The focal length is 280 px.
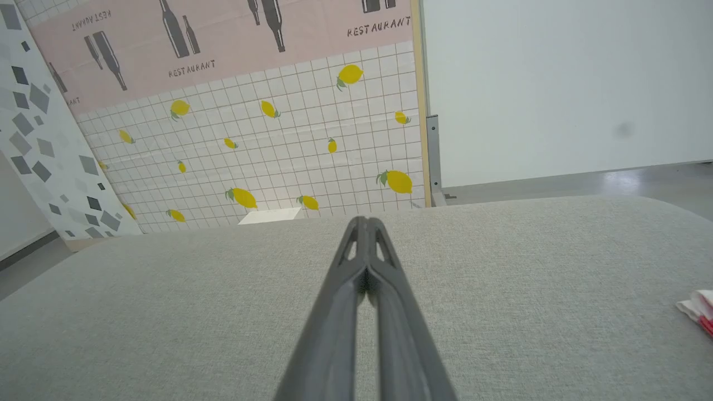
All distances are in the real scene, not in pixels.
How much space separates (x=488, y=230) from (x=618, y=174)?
3.415 ft

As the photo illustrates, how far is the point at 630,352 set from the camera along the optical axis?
186 mm

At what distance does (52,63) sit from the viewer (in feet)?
2.977

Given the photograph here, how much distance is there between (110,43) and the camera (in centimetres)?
85.2

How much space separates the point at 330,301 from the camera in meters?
0.072

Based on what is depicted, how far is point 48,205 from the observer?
1.228 metres

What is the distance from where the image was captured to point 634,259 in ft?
0.861

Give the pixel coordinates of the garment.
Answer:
(697,307)

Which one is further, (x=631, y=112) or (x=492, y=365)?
(x=631, y=112)

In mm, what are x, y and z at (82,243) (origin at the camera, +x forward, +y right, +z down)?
(1316, -1358, 218)

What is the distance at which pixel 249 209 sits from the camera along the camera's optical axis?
1085 millimetres

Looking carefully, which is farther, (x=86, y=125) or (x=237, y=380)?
(x=86, y=125)

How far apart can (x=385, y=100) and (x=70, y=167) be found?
4.324 ft

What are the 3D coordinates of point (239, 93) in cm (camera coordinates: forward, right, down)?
(87.8, -37.2, -33.7)

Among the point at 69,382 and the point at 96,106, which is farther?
the point at 96,106

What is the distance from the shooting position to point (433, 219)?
397 millimetres

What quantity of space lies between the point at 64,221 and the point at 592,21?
2256 millimetres

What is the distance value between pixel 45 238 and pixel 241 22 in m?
1.879
